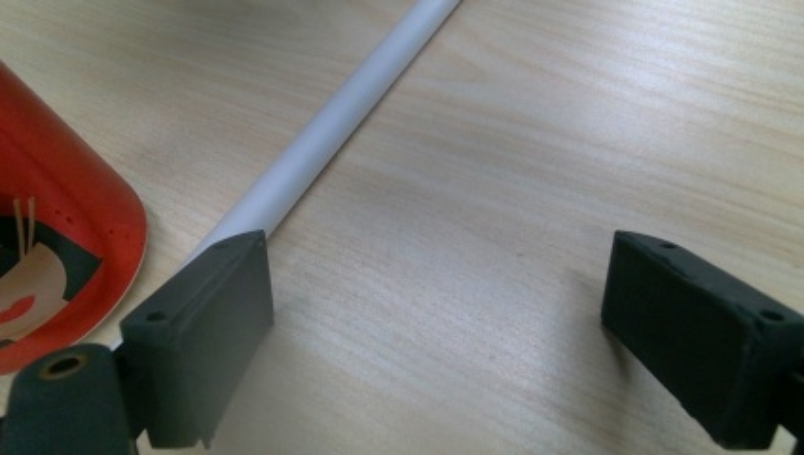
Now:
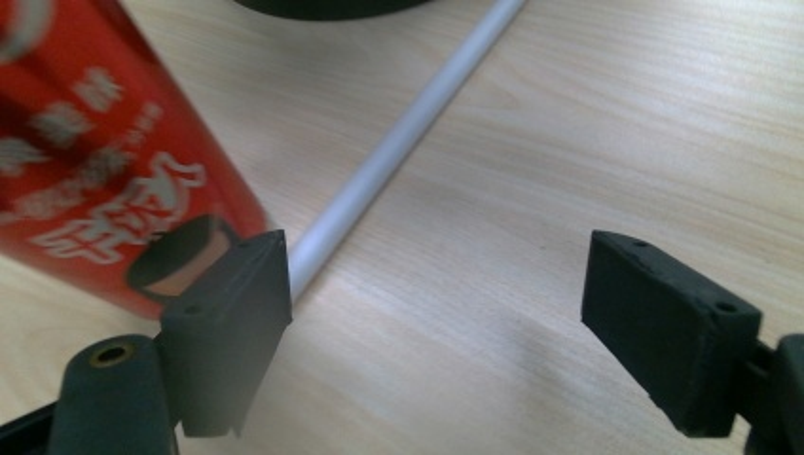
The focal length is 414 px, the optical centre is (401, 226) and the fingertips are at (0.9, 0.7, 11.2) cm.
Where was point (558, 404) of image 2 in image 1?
out of view
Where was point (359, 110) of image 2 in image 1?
[286, 83]
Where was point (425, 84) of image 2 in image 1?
[370, 52]
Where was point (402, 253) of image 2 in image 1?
[336, 265]
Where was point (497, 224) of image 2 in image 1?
[461, 225]
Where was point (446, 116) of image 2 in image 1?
[398, 90]
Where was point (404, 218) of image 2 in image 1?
[340, 220]
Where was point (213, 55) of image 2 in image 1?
[99, 15]
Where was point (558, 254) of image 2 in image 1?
[540, 263]
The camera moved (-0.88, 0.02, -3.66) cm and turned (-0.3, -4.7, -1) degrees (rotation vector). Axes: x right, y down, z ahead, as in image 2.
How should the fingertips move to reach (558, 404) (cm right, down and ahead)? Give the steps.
Match in image 1: out of view, so can't triangulate
Estimated depth ≈ 12.1 cm
Right of the camera = (x − centre x) × depth ÷ focal length = (558 − 401) × 12.1 ÷ 414 = 4.6 cm
Down from the camera = (y − centre y) × depth ÷ focal length = (404 − 226) × 12.1 ÷ 414 = 5.2 cm
From the fingertips = (right, down, depth) − fingertips = (4.6, 5.2, 12.1) − (0.9, 0.7, 11.2) = (3.7, 4.5, 0.9) cm
Between the fingers? no
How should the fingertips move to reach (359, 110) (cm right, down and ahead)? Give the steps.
Match in image 1: (286, 83)
Lens distortion: small
Corrected for the turn = (286, 83) rotated by (0.3, 4.7, 1) degrees = (324, 82)
Disparity in x = 324 − 359 = -35 px
Pixels from centre = 324 − 401 = -77 px
Depth = (focal length × move right − pixels from centre × move ahead) ÷ disparity = (414 × (-0.88) − (-77) × (-3.66)) ÷ (-35) = (-364.32 − 281.82) ÷ (-35) = -646.14 ÷ (-35) = 18.5 cm
Right of the camera = (x − centre x) × depth ÷ focal length = (359 − 401) × 18.5 ÷ 414 = -1.9 cm
Down from the camera = (y − centre y) × depth ÷ focal length = (110 − 226) × 18.5 ÷ 414 = -5.2 cm
From the fingertips = (right, down, depth) − fingertips = (-1.9, -5.2, 18.5) − (0.9, 0.7, 11.2) = (-2.8, -5.9, 7.3) cm
Between the fingers? no
